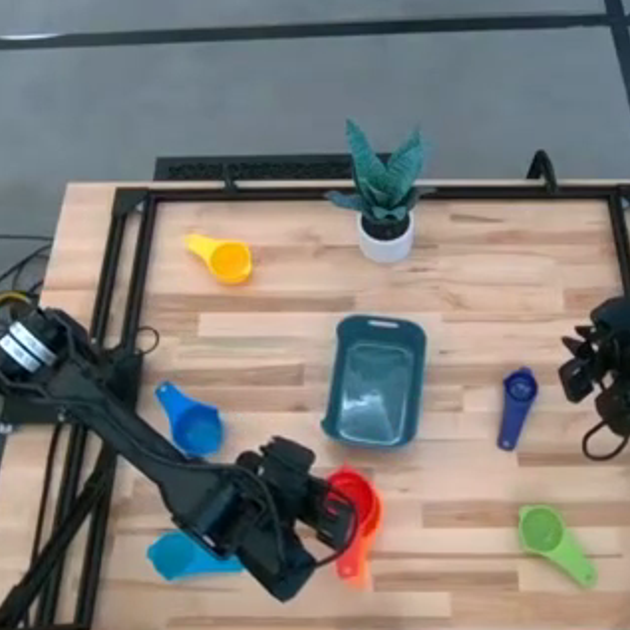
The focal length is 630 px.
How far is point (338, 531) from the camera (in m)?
0.757
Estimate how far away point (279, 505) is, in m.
0.757
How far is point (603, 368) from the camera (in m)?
0.842
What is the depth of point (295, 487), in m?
0.774
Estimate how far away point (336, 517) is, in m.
0.758
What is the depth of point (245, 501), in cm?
73.2
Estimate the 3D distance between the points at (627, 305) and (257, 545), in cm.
52.9
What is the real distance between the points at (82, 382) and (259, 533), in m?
0.245
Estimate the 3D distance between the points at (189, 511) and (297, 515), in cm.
17.0
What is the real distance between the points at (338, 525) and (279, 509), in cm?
7.4
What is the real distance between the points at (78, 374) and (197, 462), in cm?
15.0
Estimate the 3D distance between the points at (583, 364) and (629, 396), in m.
0.113
